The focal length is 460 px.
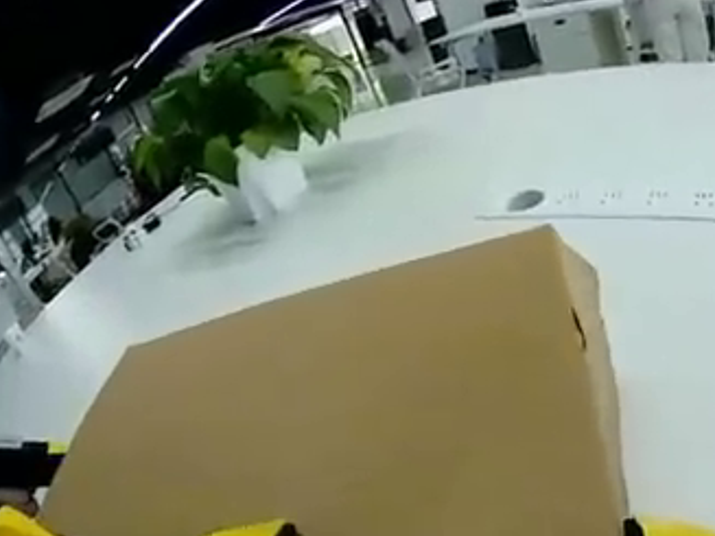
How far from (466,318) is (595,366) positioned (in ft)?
0.163

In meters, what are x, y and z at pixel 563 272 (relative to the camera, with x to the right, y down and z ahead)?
(0.077, 0.001, 0.161)

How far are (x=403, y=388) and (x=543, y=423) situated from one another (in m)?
0.050

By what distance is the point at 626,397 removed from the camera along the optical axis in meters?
0.202

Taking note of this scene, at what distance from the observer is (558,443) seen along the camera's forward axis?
10.5 cm

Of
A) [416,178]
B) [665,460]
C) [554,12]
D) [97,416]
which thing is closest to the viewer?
[665,460]

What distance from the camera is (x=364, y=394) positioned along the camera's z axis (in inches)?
6.03

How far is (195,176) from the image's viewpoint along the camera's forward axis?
0.695 meters

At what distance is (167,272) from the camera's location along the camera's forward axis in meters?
0.801

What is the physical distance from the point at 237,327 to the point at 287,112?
47.4cm

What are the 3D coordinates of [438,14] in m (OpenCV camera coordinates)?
(0.818, -3.133, 4.989)

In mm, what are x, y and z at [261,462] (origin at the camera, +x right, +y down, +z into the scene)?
(-36, 66, 149)

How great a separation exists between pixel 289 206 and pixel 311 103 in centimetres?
17.8

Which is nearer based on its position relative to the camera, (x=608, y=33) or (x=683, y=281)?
(x=683, y=281)

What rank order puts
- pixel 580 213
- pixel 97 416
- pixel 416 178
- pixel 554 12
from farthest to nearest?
pixel 554 12
pixel 416 178
pixel 580 213
pixel 97 416

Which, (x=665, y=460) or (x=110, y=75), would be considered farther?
(x=110, y=75)

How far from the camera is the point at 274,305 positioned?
0.237m

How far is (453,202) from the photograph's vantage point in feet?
1.602

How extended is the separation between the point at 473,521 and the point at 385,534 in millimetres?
24

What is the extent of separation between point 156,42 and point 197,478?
22.115ft

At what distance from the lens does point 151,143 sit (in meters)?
0.660

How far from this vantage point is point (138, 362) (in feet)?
0.890

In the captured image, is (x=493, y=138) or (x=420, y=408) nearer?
(x=420, y=408)
